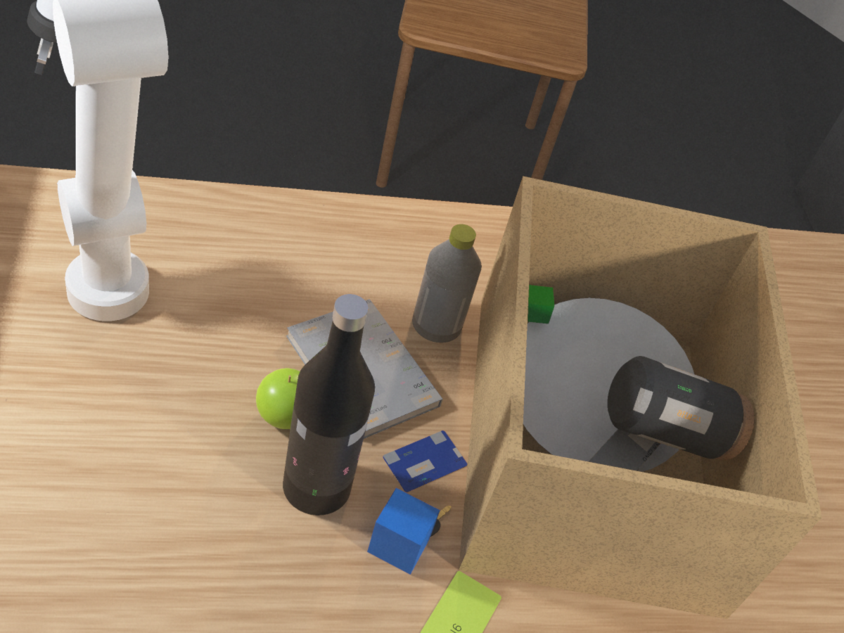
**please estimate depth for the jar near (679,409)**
1.06 meters or so.

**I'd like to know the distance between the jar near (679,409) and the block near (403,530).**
I get 0.32 meters.

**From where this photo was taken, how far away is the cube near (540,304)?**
The cube near (540,304) sits about 1.20 meters away.

